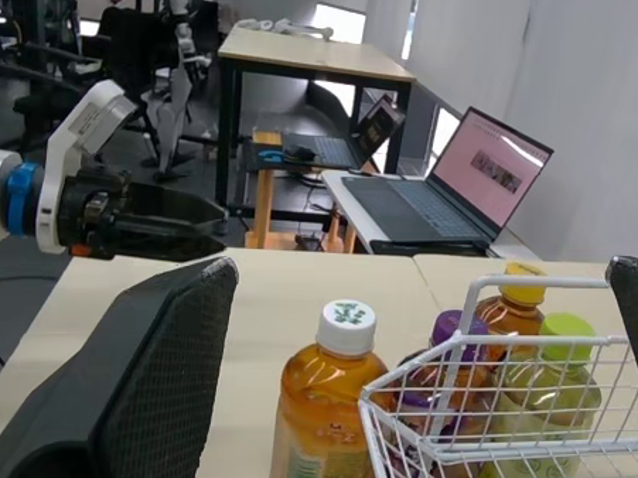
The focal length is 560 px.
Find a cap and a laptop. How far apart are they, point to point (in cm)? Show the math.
Cap: at (345, 333), depth ≈ 28.7 cm
Laptop: at (497, 181), depth ≈ 125.2 cm
Difference across the image ≈ 31.6 cm
Depth difference = 125.2 - 28.7 = 96.5 cm
Straight-line distance = sqrt(difference across the image^2 + depth difference^2) = sqrt(31.6^2 + 96.5^2) = 101.5 cm
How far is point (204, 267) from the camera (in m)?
0.090
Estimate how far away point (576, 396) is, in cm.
31.0
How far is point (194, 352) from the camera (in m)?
0.082
